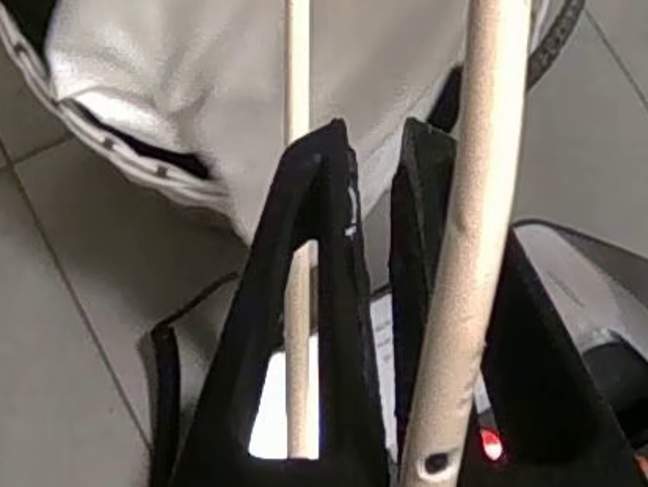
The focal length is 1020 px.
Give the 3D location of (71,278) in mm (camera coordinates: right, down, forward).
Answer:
(-236, 32, 941)

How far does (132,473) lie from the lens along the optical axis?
35.83 inches

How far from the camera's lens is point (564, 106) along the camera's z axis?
1087mm

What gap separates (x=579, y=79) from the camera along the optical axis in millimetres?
1098

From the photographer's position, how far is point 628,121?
1.09m

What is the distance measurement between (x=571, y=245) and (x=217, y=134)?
0.26 m

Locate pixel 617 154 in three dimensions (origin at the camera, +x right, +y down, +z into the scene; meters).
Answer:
(0.307, -0.095, 1.082)

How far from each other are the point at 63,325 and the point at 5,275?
0.07 m

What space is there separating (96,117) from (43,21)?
79 mm

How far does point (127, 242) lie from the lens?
95.7cm

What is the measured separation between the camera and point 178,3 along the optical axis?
54.7 cm

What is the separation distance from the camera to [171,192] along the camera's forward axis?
636mm

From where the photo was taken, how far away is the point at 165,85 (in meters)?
0.59

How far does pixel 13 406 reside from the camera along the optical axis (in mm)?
907

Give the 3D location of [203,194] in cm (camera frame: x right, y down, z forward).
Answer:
(-7.6, -3.1, 62.9)
